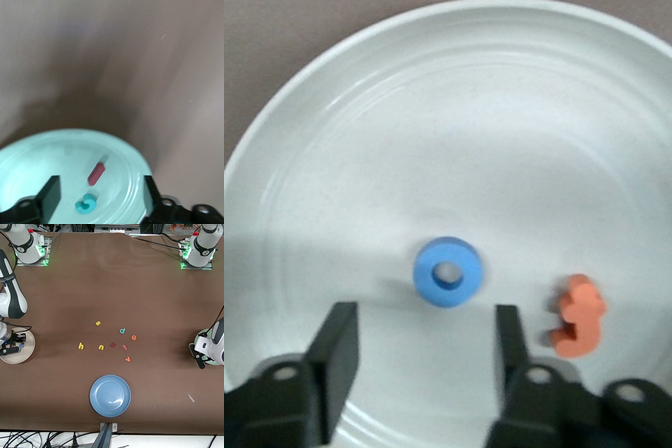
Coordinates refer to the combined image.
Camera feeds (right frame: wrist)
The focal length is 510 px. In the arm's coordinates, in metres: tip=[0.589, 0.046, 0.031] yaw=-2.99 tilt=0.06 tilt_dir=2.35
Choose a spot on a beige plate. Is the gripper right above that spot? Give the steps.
Beige plate: pixel (671, 134)
Spot straight below the gripper: (429, 301)
Gap right in the image ≈ 0.086 m
Gap up in the image ≈ 0.060 m
Image right, in the arm's axes = (cos(yaw), sin(yaw)) = (cos(-2.99), sin(-2.99)) = (-0.989, -0.151)
Image up, in the arm's axes = (-sin(yaw), cos(yaw)) = (0.151, -0.989)
Move = gap right × image right + gap up × image up = 0.086 × (-0.989, -0.151) + 0.060 × (0.151, -0.989) = (-0.076, -0.072) m
New position = tip + move = (0.589, 0.046) + (-0.076, -0.072) = (0.513, -0.026) m
Distance to move = √((-0.076)² + (-0.072)²) = 0.105 m
Lined up (within 0.02 m)? 0.105 ≥ 0.02, so no
